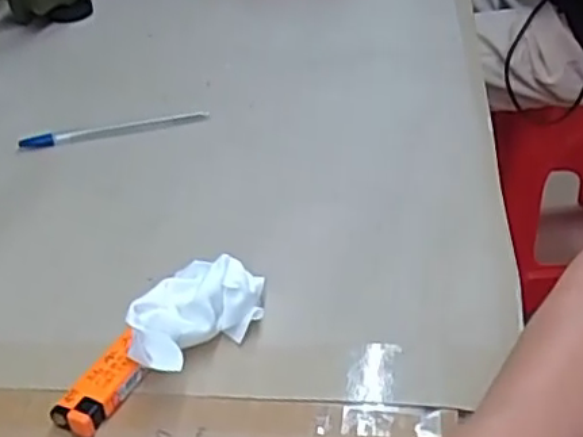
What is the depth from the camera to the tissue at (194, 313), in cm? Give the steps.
Edges: (130, 348), (264, 284)
Physical size across the view ≈ 7.7 cm
Apparent size = √((264 - 130)² + (348 - 284)²) = 148 px
Focal length ≈ 770 px
Distance = focal length × physical size / apparent size = 770 × 7.7 / 148 = 40.1 cm
